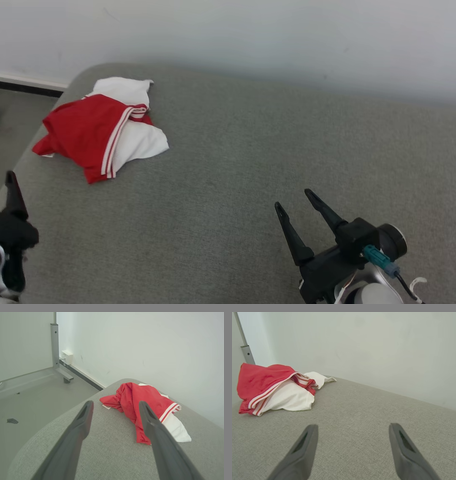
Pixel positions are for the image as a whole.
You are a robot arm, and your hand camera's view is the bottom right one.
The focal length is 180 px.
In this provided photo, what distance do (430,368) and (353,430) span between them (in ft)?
1.184

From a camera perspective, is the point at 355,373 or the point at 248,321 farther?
the point at 248,321

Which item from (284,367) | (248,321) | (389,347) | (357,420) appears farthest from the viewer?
(248,321)

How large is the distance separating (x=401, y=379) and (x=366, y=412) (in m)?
0.304

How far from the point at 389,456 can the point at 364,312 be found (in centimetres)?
53.1

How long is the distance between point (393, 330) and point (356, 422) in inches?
14.93

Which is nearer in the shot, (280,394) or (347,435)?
(347,435)

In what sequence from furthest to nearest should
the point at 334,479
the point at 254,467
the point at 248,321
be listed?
the point at 248,321
the point at 254,467
the point at 334,479

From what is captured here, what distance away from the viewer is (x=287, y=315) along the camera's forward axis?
36.21 inches

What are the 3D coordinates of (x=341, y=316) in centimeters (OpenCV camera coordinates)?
(-0.8, -28.9, 70.1)

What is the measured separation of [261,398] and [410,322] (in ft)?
1.475

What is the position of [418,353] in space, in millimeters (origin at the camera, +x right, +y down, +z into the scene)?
(226, -129, 537)

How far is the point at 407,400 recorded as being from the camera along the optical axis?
396 millimetres

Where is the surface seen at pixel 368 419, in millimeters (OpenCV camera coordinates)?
(46, 45, 326)

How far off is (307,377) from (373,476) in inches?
11.49

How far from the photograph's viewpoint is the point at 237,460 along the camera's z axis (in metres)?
0.280

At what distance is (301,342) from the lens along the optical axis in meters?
0.917

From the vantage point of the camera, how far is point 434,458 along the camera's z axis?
22.5 centimetres

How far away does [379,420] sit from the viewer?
32.0cm

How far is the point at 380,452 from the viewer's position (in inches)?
9.64

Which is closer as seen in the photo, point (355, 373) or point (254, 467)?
point (254, 467)

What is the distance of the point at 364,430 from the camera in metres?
0.297

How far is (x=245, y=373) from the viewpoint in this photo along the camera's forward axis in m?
0.432
